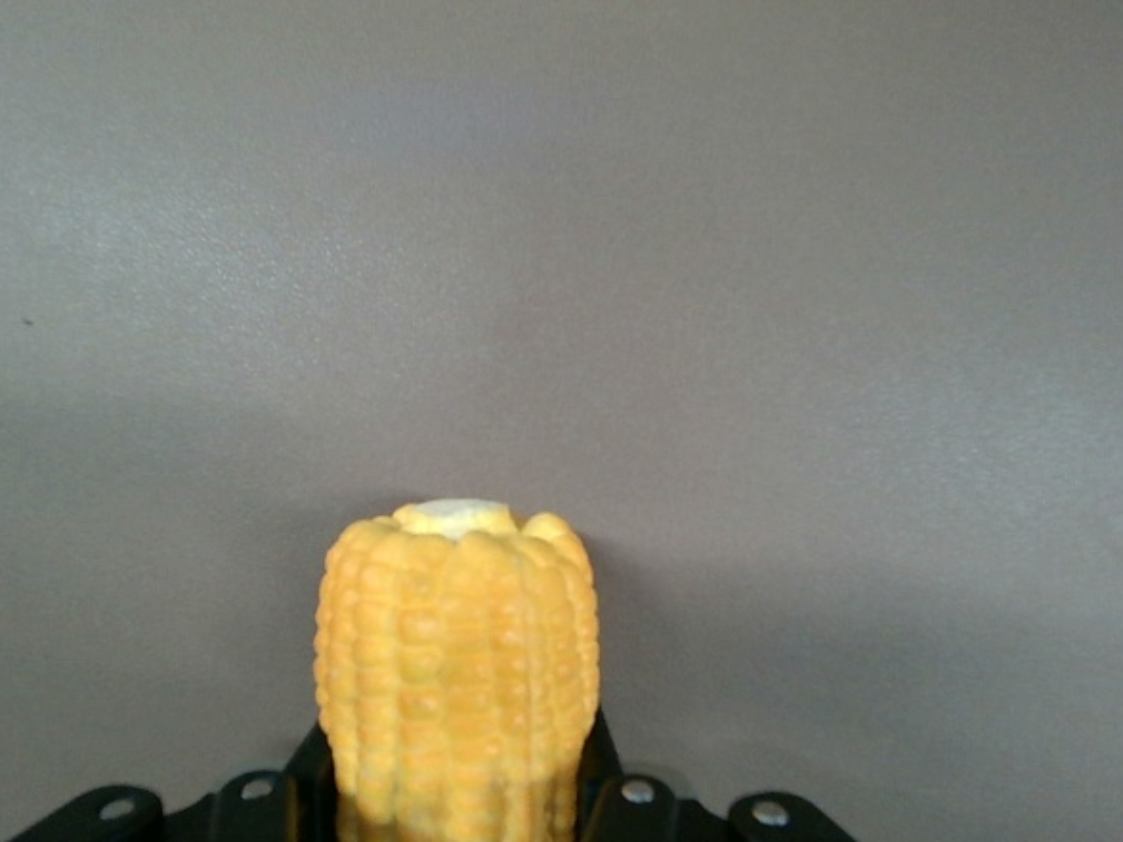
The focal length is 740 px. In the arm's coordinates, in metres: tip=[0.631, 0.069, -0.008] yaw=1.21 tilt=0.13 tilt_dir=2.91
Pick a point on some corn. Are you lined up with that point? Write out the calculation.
Corn: at (459, 650)
Spot straight below the gripper: (471, 730)
Error right in the image ≈ 0.002 m
Error up in the image ≈ 0.029 m
Image right, in the arm's axes = (cos(yaw), sin(yaw)) = (cos(1.21), sin(1.21)) = (0.353, 0.936)
Image up, in the arm's axes = (-sin(yaw), cos(yaw)) = (-0.936, 0.353)
Move = error right × image right + error up × image up = 0.002 × (0.353, 0.936) + 0.029 × (-0.936, 0.353) = (-0.026, 0.012) m
New position = tip + move = (0.631, 0.069) + (-0.026, 0.012) = (0.605, 0.081) m
Distance to move = √((-0.026)² + 0.012²) = 0.029 m
Lined up (within 0.02 m)? 0.029 ≥ 0.02, so no
